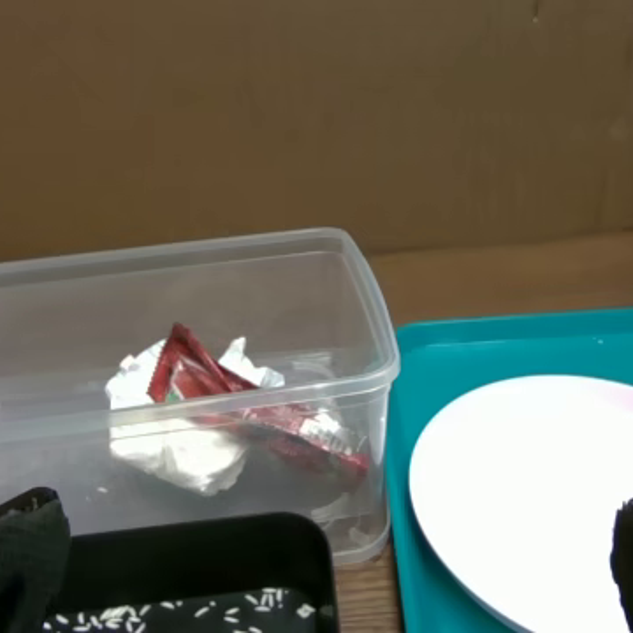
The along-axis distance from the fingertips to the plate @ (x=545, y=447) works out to 0.197 m.
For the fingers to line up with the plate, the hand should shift 0.120 m right.
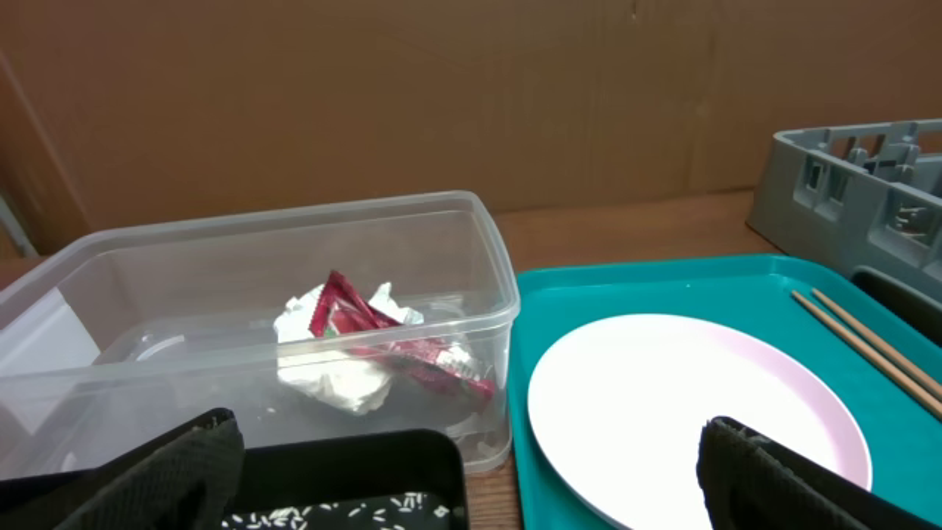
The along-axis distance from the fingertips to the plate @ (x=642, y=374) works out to 0.197 m.
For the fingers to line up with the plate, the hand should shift 0.120 m right.
